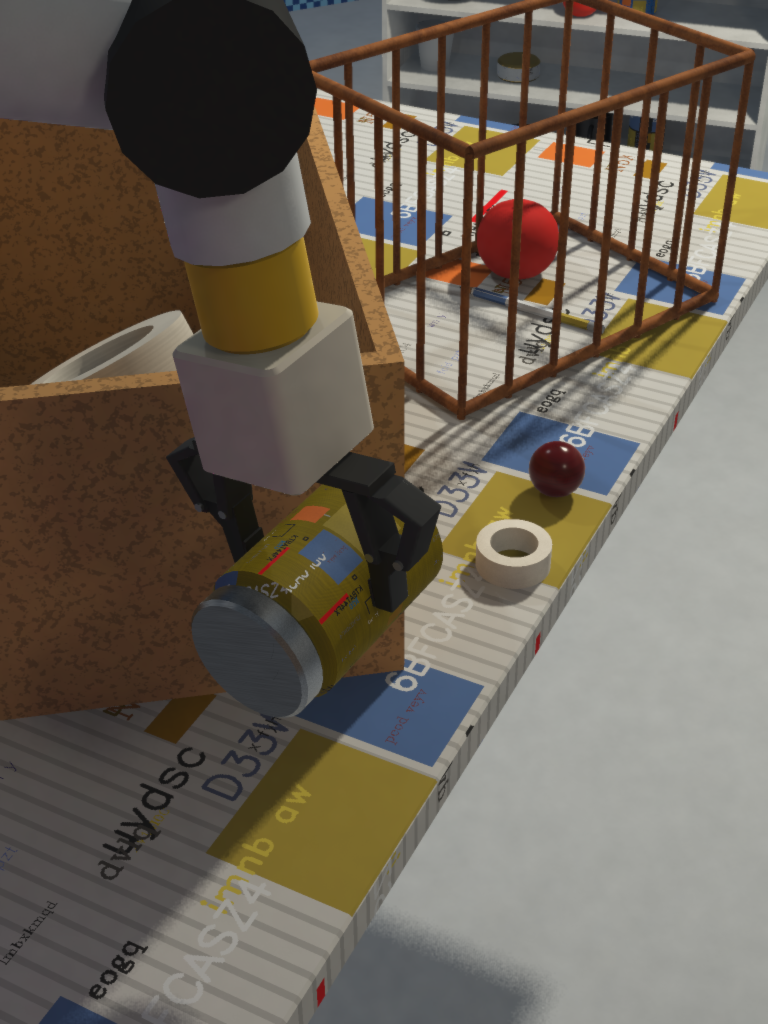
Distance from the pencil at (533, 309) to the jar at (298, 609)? 651 mm
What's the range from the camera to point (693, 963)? 1729 mm
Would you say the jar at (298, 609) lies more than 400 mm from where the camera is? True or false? true
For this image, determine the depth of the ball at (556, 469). 980 mm
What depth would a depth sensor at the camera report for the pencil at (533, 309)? 1209 mm
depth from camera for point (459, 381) 1065 mm
